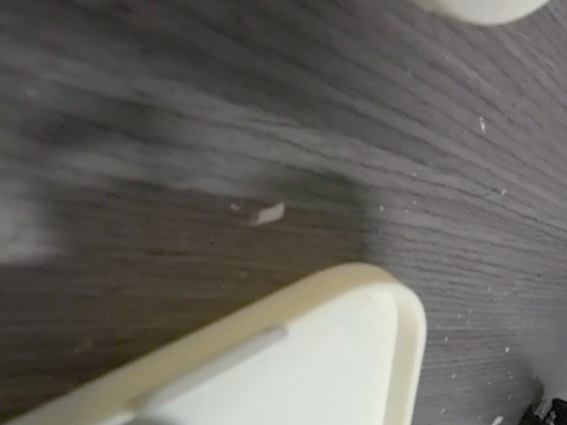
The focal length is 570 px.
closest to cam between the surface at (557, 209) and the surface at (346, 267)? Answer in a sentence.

Looking at the surface at (557, 209) and the surface at (346, 267), the camera sits closer to the surface at (346, 267).

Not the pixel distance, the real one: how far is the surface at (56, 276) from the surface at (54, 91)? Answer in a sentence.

The distance from the surface at (56, 276) to the surface at (54, 91) is 1.0 inches.

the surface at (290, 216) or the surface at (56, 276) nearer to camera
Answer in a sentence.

Of the surface at (290, 216) and the surface at (56, 276), the shallower in depth is the surface at (56, 276).

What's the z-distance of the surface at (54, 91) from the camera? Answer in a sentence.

Along the camera's viewing axis, the surface at (54, 91) is 2.9 inches out.

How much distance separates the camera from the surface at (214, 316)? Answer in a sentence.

The camera's distance to the surface at (214, 316) comes out to 4.3 inches.

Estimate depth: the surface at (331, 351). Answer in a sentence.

Relative to the camera, the surface at (331, 351) sits at a depth of 4.8 inches.

